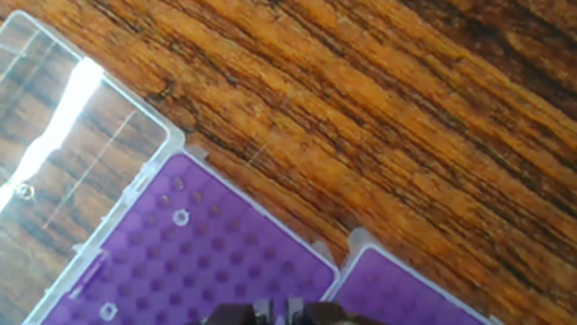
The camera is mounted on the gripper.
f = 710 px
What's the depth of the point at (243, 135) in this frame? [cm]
About 32.1 cm from the camera.
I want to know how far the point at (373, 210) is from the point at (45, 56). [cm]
Somewhere around 16.1 cm.
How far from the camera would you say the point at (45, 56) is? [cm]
Roughly 31.6 cm.
